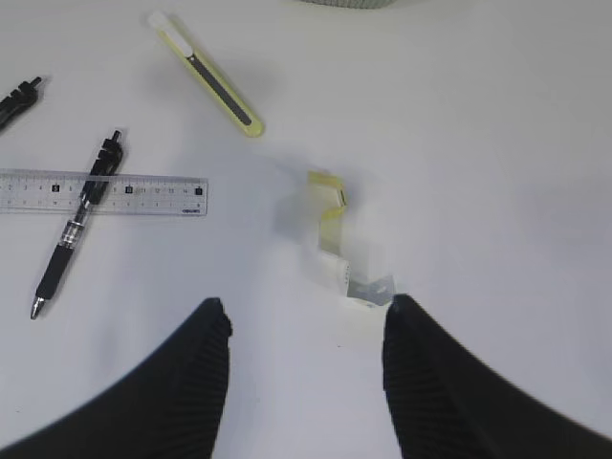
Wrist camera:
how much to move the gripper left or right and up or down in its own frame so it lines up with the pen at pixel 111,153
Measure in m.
left by 0.139 and down by 0.033

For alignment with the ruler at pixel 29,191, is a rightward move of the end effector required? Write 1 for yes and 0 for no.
0

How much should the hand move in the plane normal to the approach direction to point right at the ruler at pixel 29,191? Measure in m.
left by 0.192 and down by 0.054

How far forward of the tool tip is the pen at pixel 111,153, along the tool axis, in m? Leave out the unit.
0.244

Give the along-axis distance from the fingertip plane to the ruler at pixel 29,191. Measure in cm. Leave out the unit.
22.0

